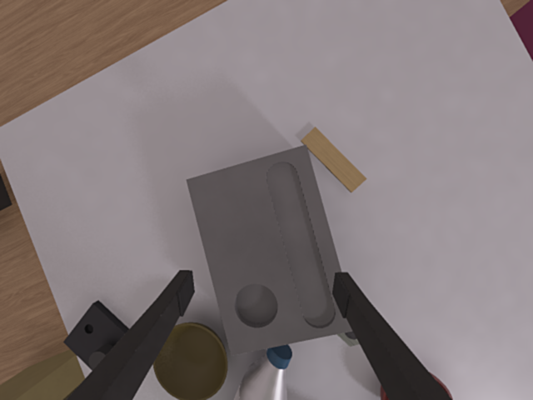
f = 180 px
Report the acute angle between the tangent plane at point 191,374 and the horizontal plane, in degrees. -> about 41 degrees
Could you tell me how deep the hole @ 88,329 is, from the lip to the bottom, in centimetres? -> about 0.4 centimetres
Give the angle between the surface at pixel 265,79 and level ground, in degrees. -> about 0 degrees
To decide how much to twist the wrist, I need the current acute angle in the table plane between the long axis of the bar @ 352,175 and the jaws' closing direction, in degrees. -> about 46 degrees
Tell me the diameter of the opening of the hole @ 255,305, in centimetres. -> about 5.0 centimetres
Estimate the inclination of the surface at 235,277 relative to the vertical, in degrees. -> about 90 degrees
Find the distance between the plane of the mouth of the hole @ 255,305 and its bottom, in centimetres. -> about 0.9 centimetres
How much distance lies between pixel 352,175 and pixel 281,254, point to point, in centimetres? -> about 14.4 centimetres
